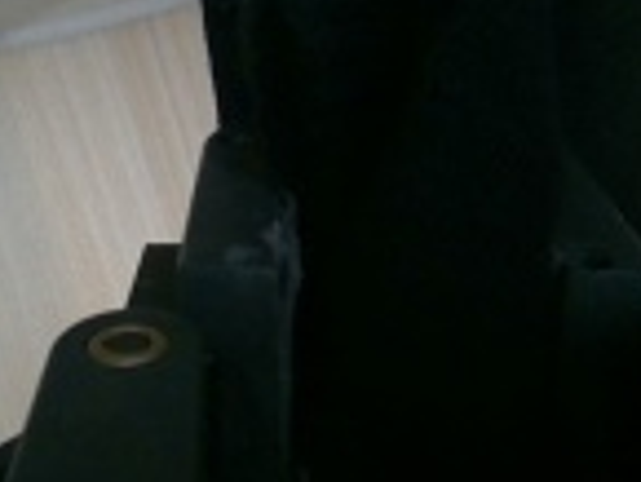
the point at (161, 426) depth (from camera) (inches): 2.5
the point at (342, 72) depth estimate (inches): 3.3
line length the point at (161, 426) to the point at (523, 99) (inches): 1.6
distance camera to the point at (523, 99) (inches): 3.2
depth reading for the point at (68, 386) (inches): 2.7
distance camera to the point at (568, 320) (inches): 3.2
